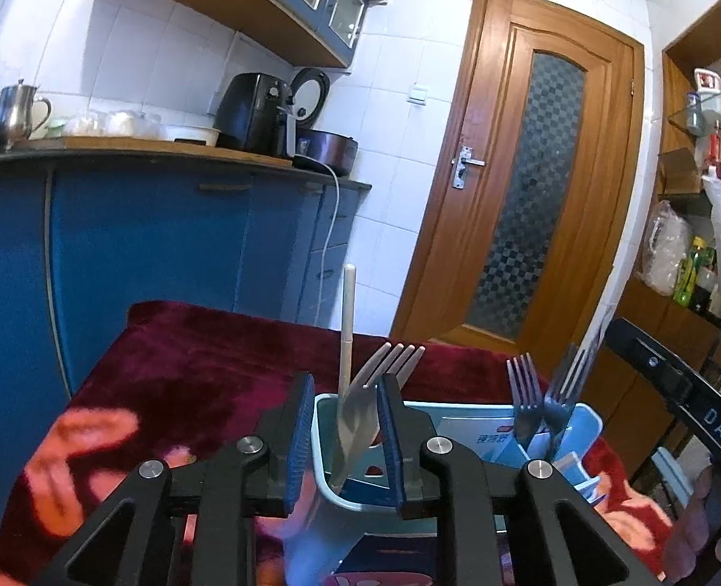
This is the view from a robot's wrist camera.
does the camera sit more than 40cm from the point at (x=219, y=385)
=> no
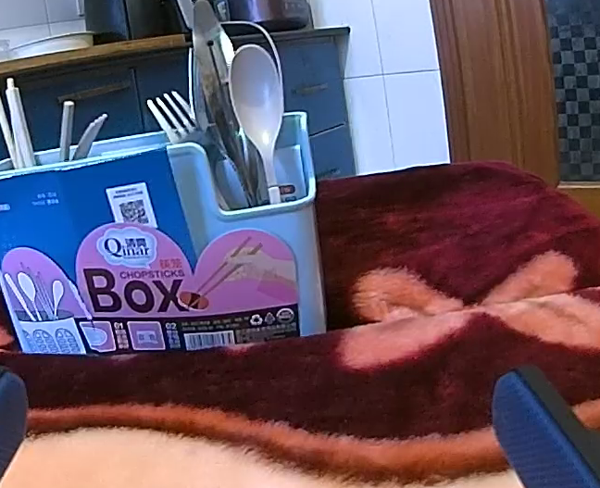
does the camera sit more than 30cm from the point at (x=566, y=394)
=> no
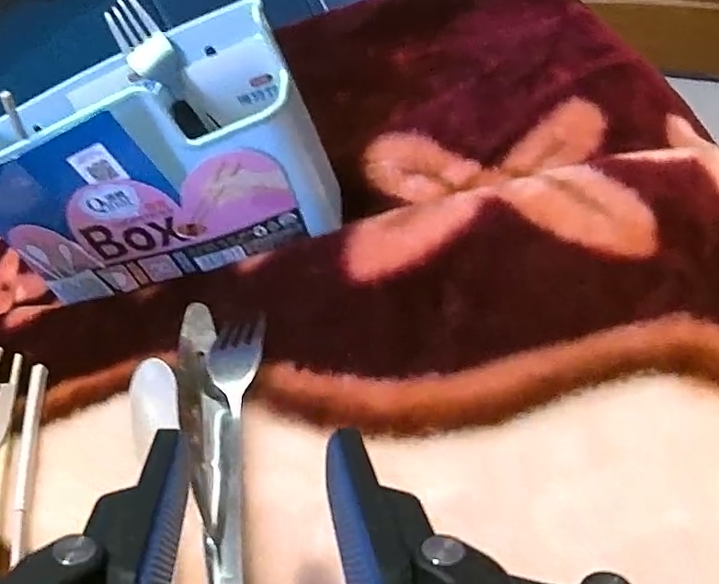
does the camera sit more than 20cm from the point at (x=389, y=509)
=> no
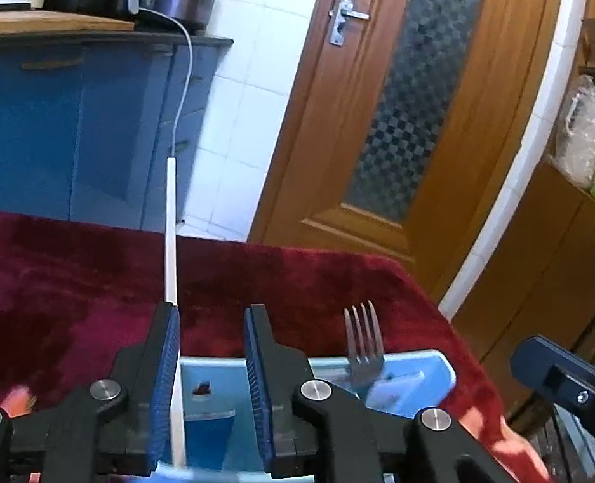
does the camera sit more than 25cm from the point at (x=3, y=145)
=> yes
